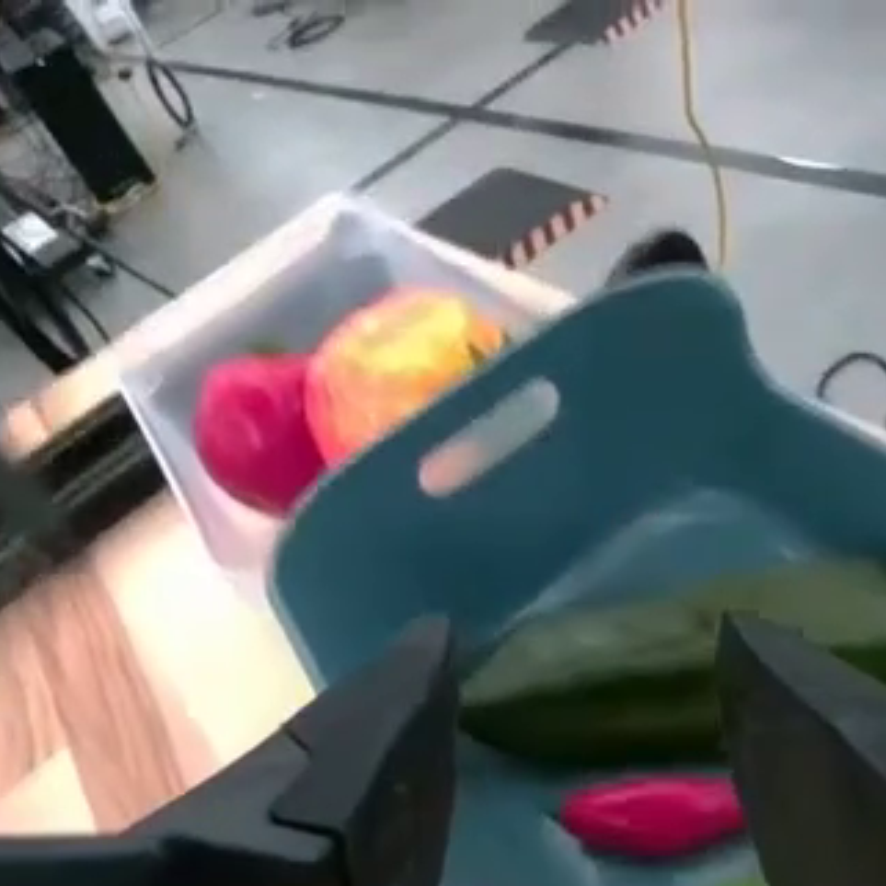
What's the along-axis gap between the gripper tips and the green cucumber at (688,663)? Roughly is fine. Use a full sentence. Along the gripper's pointing direction, the green cucumber at (688,663) lies ahead of the fingertips by 0.10 m.
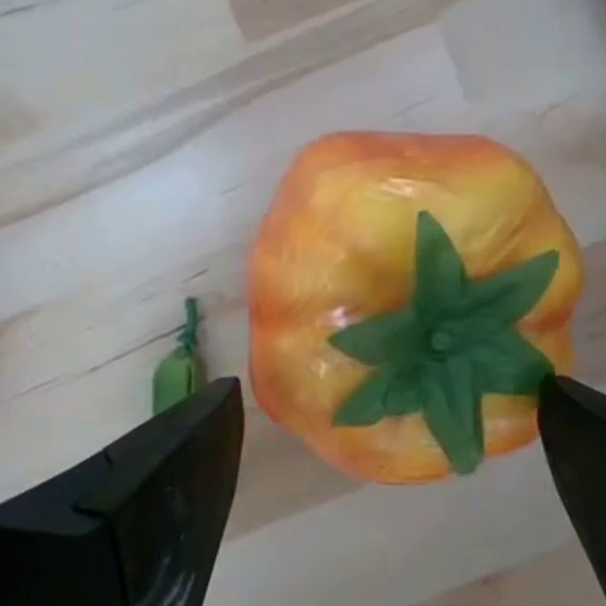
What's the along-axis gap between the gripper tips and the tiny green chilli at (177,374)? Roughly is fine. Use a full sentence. Along the gripper's pointing direction, the tiny green chilli at (177,374) lies ahead of the fingertips by 0.05 m.
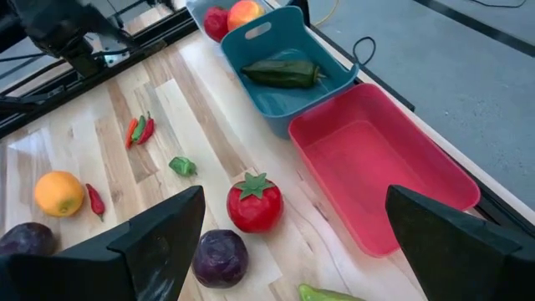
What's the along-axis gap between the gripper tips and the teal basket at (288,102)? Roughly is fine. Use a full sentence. Along the gripper's pointing direction, the teal basket at (288,102) lies ahead of the fingertips by 0.34 m.
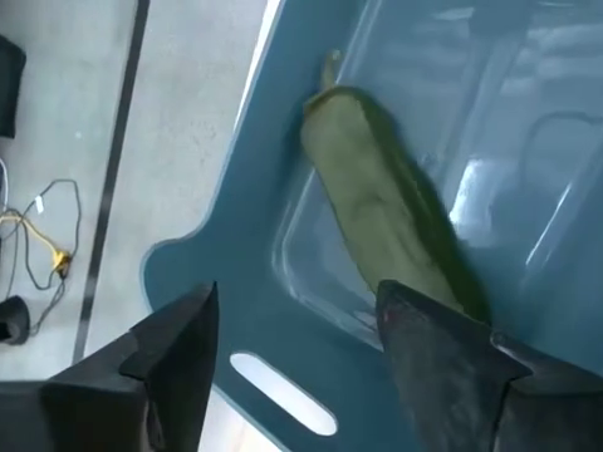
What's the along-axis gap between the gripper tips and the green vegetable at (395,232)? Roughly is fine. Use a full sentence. Along the gripper's pointing direction, the green vegetable at (395,232) lies ahead of the fingertips by 0.05 m.
